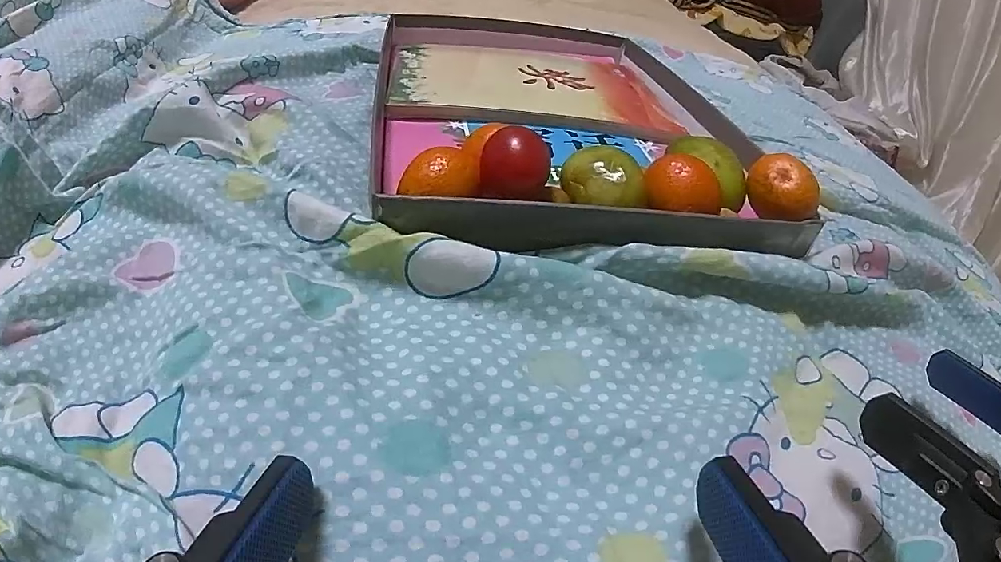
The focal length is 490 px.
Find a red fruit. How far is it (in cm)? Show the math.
Location: (514, 160)
Edges: (478, 161), (550, 163)
Span in the image = sqrt((550 - 478)^2 + (163 - 161)^2) = 72 px
Real span: about 2.8 cm
Distance from the camera = focal length * real span / span in the image = 490 * 2.8 / 72 = 19.1 cm
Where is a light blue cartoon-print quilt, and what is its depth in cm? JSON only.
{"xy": [275, 323], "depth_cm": 14.6}
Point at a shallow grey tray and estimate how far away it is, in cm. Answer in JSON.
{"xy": [594, 231], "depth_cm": 19.2}
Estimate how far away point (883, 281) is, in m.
0.239
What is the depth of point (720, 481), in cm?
10.1
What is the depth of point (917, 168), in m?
1.118
